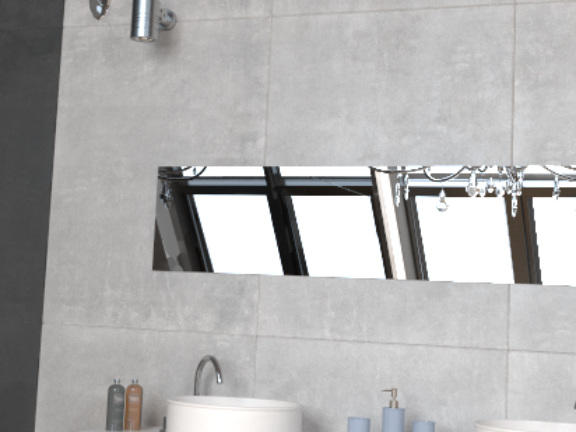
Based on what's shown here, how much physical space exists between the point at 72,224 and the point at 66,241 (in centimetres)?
7

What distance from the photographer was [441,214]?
4.11m

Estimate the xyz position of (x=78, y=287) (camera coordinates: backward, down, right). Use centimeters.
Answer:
(-458, 26, -77)

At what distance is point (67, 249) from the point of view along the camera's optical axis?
461 centimetres

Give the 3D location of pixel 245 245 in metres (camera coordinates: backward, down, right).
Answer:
(-4.35, 0.10, -0.15)

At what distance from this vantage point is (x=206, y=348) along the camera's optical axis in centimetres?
437

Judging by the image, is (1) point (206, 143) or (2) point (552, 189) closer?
(2) point (552, 189)

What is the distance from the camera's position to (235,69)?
4.43 m

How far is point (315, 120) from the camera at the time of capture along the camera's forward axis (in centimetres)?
430

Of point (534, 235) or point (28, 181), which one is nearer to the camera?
point (534, 235)

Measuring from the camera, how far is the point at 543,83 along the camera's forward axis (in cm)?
403

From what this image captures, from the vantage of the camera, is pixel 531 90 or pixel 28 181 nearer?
pixel 531 90

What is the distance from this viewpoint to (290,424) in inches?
154

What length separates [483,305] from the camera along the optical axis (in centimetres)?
404

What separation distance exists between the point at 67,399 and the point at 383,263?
1.30 metres

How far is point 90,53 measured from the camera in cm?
465

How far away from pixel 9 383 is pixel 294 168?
1.28 metres

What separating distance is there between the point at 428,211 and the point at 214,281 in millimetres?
808

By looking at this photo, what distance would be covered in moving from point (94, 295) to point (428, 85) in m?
1.44

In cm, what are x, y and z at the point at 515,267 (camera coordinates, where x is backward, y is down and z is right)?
(-401, 16, 72)

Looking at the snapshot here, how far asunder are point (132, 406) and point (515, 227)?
1.41m
